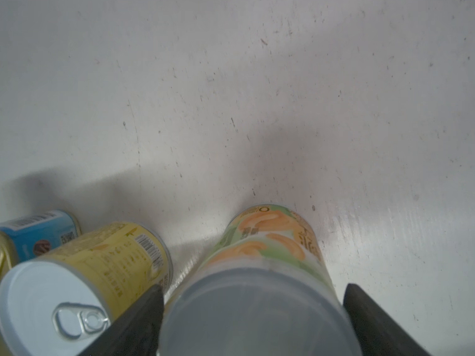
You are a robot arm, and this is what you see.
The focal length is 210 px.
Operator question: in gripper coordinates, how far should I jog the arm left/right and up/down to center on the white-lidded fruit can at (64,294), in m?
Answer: 0.11 m to the left, then 0.02 m down.
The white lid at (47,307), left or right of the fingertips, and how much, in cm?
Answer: 12 cm to the left.
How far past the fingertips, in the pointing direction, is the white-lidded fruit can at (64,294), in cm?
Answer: Approximately 2 cm.
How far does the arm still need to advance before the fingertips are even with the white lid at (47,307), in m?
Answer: Approximately 0.02 m.
